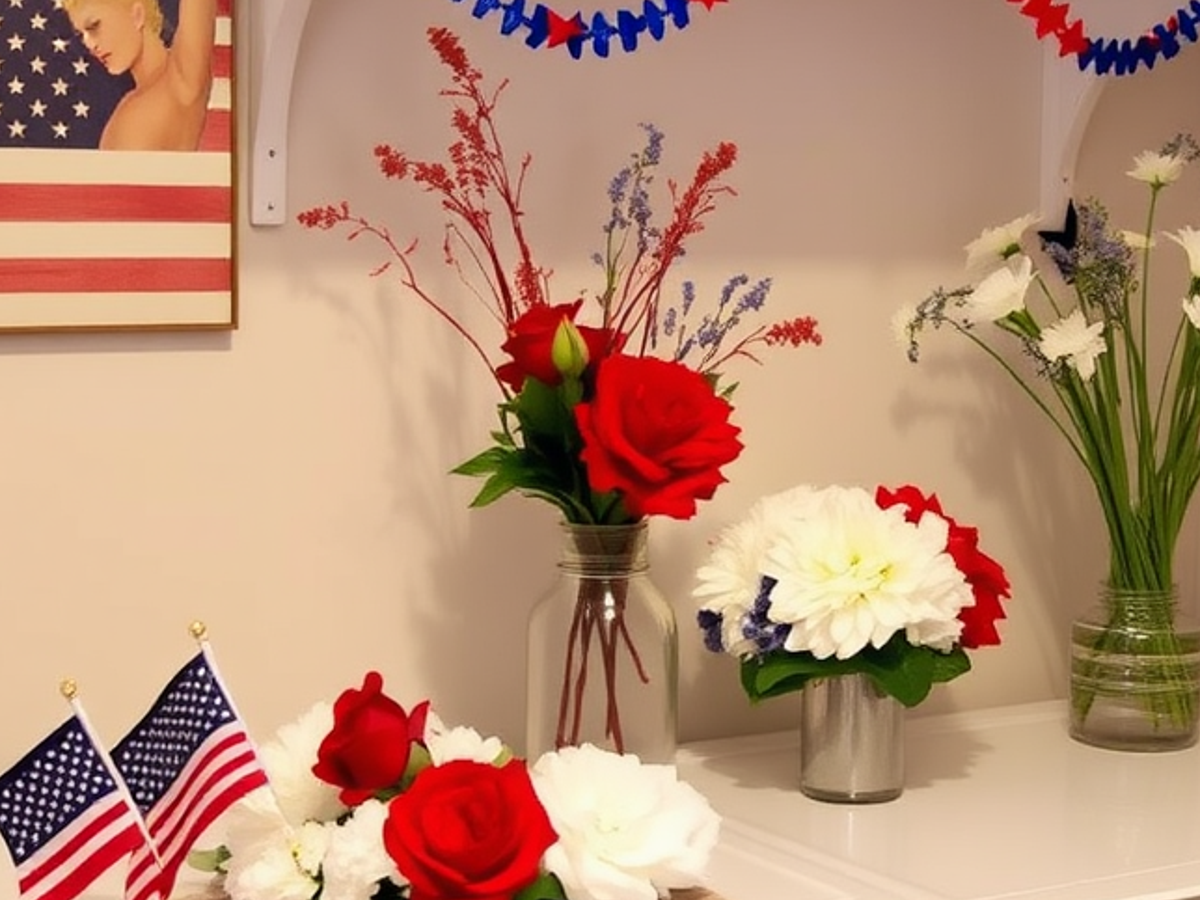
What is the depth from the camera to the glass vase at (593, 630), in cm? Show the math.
Edges: (616, 525), (616, 753)
Actual span across the line of sight: about 17.1 cm
Span in pixels = 753 - 525 = 228 px
Focal length: about 2400 px
Depth = focal length * actual span / span in pixels = 2400 * 17.1 / 228 = 180.0 cm
